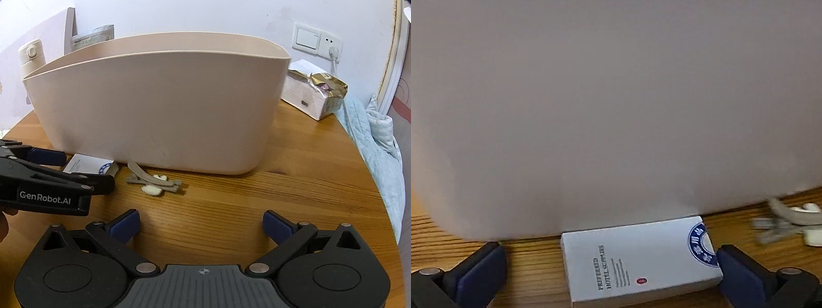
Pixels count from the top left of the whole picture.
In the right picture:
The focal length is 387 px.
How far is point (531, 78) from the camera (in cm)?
9.4
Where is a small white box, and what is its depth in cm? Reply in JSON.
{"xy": [638, 265], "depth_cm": 14.5}
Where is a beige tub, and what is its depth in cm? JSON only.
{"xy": [638, 104], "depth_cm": 10.7}
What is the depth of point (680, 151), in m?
0.127
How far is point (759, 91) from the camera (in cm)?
11.1
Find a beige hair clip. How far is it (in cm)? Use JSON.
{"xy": [810, 221], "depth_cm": 16.3}
